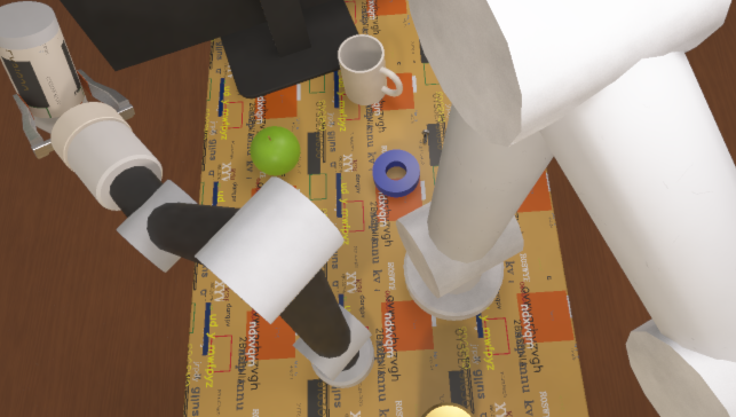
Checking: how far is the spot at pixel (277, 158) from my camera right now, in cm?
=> 89.7 centimetres
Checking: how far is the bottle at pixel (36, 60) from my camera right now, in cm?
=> 67.9 centimetres
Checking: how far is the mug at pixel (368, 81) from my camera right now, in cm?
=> 92.7 centimetres
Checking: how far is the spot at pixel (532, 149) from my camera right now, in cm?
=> 37.4 centimetres
